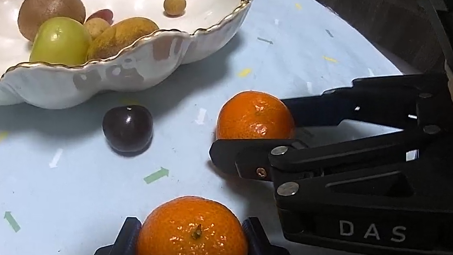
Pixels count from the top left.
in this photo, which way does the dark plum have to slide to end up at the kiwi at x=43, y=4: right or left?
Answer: Left.
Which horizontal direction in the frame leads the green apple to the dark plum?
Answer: Right.
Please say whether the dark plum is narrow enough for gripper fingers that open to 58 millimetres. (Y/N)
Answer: Y.
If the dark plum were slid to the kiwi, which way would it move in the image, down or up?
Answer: Up.
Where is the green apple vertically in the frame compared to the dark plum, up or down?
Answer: Up.
